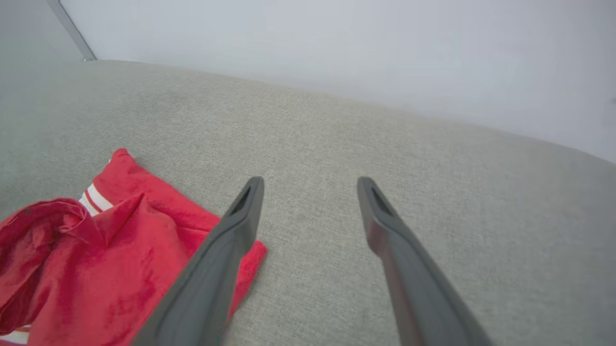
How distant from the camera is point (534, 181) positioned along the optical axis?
26.9cm

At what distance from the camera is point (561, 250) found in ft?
0.698

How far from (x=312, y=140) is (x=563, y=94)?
483 mm

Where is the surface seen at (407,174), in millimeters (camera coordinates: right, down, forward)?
(115, 4, 270)

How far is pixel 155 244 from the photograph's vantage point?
188mm

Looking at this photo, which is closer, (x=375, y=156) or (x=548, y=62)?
(x=375, y=156)

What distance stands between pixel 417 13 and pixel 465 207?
14.03 inches

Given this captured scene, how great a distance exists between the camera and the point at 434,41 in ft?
1.396

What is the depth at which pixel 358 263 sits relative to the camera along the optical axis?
0.202 meters

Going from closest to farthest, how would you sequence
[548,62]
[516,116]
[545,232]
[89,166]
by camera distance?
[545,232]
[89,166]
[548,62]
[516,116]

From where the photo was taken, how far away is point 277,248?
0.211 meters

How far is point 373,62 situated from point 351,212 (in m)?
0.381

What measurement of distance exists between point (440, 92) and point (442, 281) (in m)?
0.524

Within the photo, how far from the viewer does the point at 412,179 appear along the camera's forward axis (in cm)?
26.4

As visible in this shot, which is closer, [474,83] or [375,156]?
[375,156]

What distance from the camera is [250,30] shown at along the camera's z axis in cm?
53.3

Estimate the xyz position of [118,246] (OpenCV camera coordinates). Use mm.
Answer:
(-156, 63, 189)

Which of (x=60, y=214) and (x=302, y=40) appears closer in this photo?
(x=60, y=214)

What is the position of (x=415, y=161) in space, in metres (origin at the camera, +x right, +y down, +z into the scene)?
(0.131, -0.011, 0.283)

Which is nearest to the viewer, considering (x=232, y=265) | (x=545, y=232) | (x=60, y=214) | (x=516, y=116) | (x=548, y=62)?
(x=232, y=265)

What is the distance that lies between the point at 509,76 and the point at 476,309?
1.454 feet

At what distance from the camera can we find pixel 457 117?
0.505 metres

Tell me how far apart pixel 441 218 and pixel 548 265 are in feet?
0.325
